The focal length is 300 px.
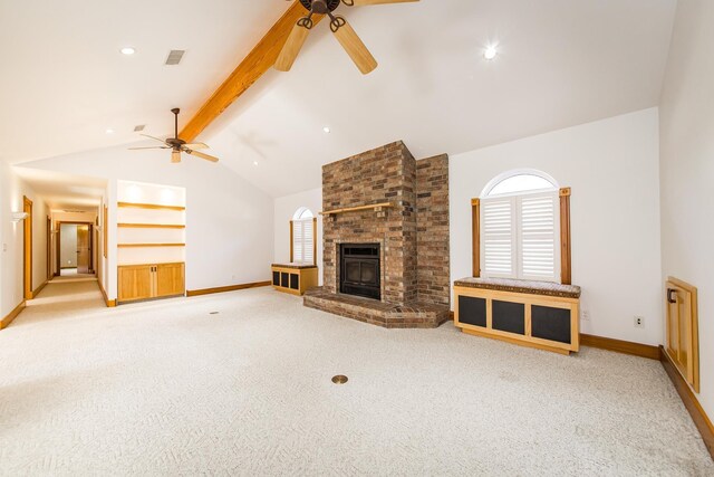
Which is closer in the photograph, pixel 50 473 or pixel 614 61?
pixel 50 473

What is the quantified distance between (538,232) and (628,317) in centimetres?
131

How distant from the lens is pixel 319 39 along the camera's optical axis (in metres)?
3.38

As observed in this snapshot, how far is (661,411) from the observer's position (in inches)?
87.7

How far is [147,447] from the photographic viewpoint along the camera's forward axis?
6.14 feet

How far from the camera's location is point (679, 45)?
2.38m

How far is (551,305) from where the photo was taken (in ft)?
11.0

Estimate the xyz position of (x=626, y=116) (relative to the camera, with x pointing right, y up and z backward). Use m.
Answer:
(2.99, 1.35, -3.32)

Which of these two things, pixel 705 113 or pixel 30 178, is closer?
pixel 705 113

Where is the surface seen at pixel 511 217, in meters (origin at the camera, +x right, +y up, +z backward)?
(2.16, 0.30, -4.19)

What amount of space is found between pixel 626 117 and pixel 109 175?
833 centimetres

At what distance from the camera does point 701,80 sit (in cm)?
202

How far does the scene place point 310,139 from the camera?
17.9 ft

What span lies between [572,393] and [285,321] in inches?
148

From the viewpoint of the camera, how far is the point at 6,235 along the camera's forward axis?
480cm

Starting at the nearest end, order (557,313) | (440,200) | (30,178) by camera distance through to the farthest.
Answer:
(557,313), (440,200), (30,178)

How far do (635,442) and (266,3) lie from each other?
14.0ft

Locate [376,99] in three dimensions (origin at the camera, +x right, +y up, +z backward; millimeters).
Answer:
(266, 1886, -4082)

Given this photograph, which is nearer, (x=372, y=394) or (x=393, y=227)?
(x=372, y=394)

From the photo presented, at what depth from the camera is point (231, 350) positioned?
3.55 m

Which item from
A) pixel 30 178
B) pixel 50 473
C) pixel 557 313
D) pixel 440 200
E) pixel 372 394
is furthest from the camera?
pixel 30 178

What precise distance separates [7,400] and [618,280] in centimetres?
598

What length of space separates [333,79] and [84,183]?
6.03 metres
